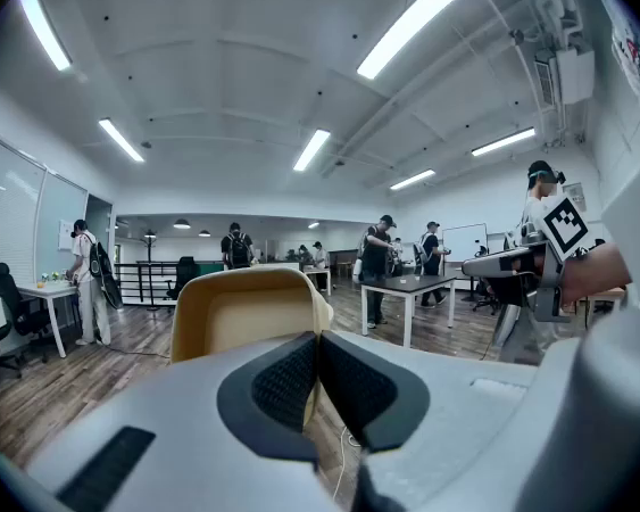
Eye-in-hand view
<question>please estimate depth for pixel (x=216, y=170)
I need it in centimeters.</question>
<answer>Depth: 363 cm.</answer>
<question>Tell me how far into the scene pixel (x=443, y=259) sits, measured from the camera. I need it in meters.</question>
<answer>4.26 m or so.</answer>
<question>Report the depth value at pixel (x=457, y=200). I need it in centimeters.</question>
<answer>It's roughly 395 cm from the lens.</answer>
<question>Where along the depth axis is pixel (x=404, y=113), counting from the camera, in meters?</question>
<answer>It's about 2.22 m away.</answer>
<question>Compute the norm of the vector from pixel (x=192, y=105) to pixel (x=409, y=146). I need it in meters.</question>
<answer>About 4.67 m.</answer>
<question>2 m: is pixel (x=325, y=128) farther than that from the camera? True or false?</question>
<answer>true</answer>
